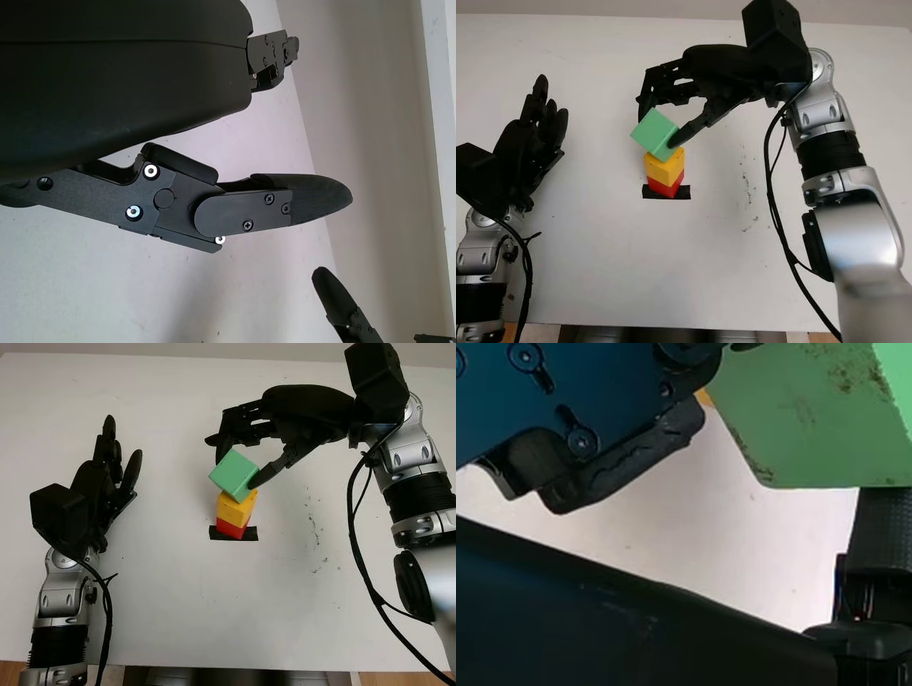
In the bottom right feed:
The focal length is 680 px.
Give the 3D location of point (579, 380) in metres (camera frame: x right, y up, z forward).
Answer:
(-0.013, 0.016, 0.085)

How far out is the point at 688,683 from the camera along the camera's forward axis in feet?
0.241

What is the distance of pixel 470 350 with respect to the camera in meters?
0.077

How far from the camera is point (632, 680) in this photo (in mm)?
69

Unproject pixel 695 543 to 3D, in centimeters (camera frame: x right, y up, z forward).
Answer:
(0.6, -1.4, 33.3)

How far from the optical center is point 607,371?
0.285ft

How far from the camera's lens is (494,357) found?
7.9 centimetres

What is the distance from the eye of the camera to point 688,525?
0.328 m

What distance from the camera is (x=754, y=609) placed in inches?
14.40

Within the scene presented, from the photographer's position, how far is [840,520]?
36.9 cm

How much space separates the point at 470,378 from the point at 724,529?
0.867ft

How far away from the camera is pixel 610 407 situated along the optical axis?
0.287 feet

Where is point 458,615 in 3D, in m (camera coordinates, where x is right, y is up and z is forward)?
(-0.018, -0.008, 0.059)

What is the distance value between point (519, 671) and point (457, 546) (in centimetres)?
1.2
